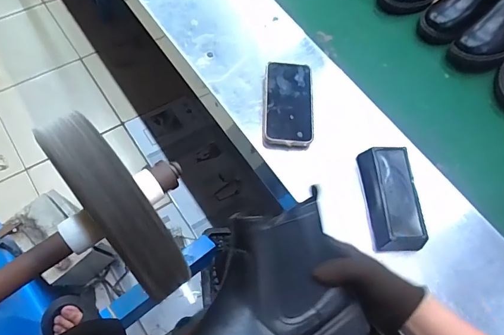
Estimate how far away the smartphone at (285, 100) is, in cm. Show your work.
Edges: (288, 63), (288, 147)
Actual size across the view ≈ 14.1 cm
Size in the image = 147 − 63 = 84 px
Focal length ≈ 380 px
Distance from the camera = focal length × actual size / size in the image = 380 × 14.1 / 84 = 63.8 cm
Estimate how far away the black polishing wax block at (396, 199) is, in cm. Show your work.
Edges: (381, 147), (402, 251)
Actual size across the view ≈ 15.4 cm
Size in the image = √((402 − 381)² + (251 − 147)²) = 106 px
Distance from the camera = focal length × actual size / size in the image = 380 × 15.4 / 106 = 55.2 cm
